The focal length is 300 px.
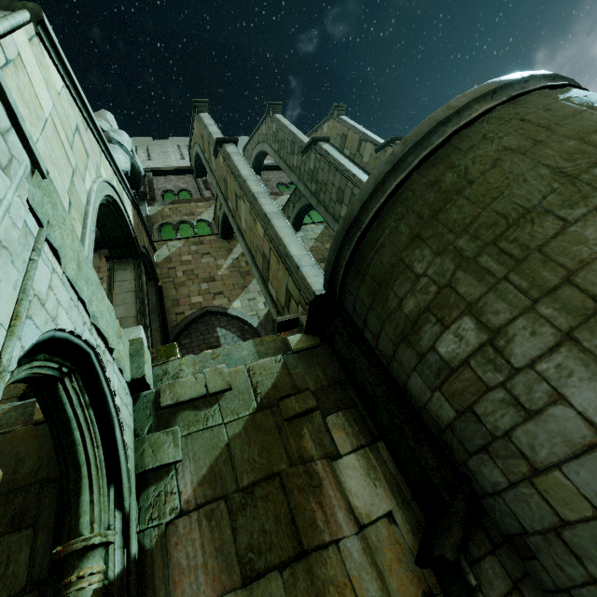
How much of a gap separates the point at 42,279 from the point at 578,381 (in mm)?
4544

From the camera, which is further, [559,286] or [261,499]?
[261,499]

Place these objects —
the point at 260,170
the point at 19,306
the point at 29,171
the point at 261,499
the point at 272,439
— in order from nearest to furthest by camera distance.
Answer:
the point at 19,306 → the point at 29,171 → the point at 261,499 → the point at 272,439 → the point at 260,170

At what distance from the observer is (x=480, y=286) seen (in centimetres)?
327

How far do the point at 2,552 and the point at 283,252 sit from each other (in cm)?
650

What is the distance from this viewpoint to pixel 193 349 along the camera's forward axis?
1159 cm

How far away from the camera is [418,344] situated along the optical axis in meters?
3.94

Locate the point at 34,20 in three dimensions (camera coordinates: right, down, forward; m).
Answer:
(-3.13, -3.30, 3.54)

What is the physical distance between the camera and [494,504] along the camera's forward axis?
3.31m

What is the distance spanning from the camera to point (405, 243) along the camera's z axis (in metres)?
4.09

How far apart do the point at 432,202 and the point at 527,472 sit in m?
3.13

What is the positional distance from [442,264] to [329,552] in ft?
12.2

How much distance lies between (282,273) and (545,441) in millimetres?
6086

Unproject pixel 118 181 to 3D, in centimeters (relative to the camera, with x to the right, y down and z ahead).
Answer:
(-467, -303, 773)

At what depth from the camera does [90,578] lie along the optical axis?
2.82m

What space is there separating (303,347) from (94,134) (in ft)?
18.7

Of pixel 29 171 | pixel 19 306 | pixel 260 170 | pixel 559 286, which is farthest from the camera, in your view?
pixel 260 170

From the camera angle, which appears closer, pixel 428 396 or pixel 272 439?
pixel 428 396

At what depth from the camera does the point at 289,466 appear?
4.20m

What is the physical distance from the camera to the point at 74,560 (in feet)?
9.42

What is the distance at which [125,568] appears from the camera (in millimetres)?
3098

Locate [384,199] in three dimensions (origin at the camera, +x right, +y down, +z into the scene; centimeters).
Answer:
(126, -145, 436)

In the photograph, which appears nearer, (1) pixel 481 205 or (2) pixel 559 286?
(2) pixel 559 286
